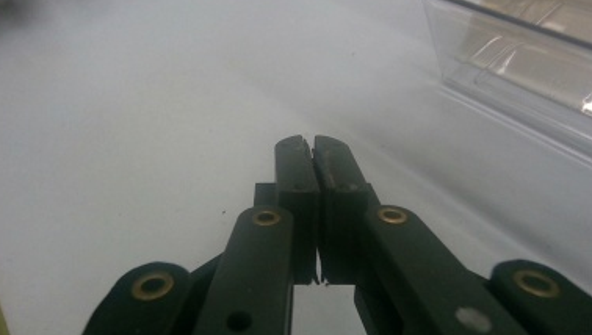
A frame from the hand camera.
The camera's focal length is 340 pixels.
Distance from camera to the spot at (301, 154): does it exceed 0.2 meters? Answer yes or no. Answer: No
the depth at the spot at (49, 143)? Answer: Roughly 0.214 meters
How far away from the viewer does the spot at (461, 218) sit? Answer: Roughly 0.156 meters
What's nearer the camera in this picture, the spot at (11, 154) or the spot at (176, 208)? Answer: The spot at (176, 208)
Q: distance between the spot at (13, 174) and the spot at (461, 218)? Answer: Roughly 0.252 meters
What depth would a depth sensor at the camera report for the spot at (13, 174)? Answer: Roughly 0.201 meters
please estimate depth for the spot at (428, 119) Answer: Roughly 0.191 meters
